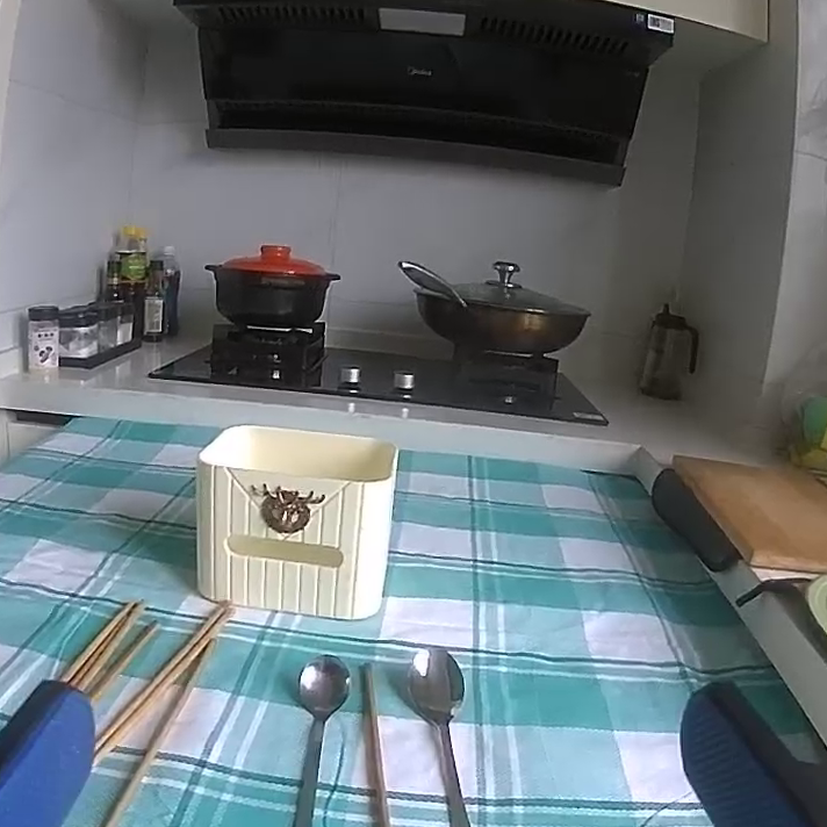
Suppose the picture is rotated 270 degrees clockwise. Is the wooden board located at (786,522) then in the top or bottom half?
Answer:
top
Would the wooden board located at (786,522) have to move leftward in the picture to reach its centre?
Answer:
yes
